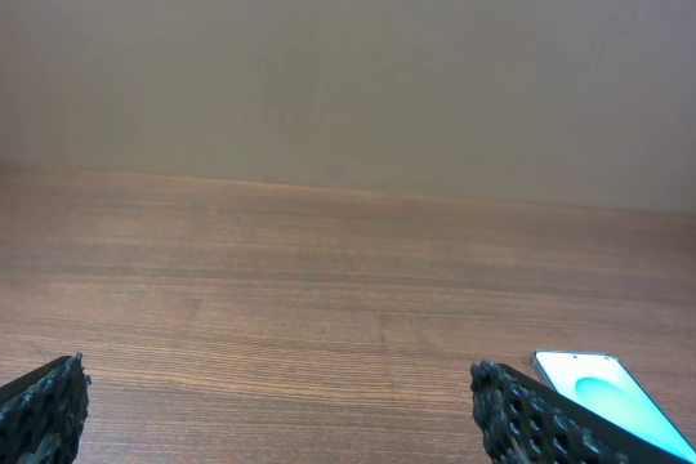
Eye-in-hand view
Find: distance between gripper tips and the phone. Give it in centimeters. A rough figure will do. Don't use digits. thirty-four centimetres
